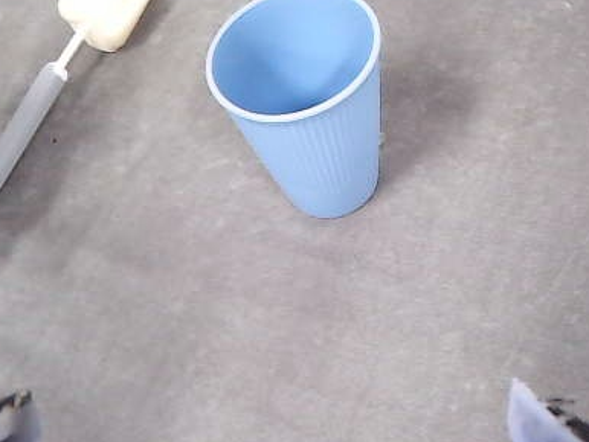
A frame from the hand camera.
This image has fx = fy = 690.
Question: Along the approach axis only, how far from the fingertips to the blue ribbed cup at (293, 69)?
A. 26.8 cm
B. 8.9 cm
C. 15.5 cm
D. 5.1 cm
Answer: A. 26.8 cm

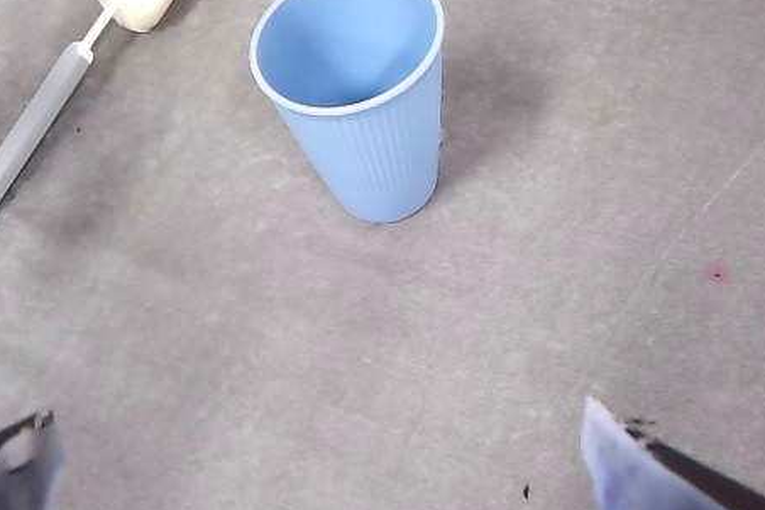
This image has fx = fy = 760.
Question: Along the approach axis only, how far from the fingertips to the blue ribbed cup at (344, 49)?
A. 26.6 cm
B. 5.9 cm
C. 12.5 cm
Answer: A. 26.6 cm

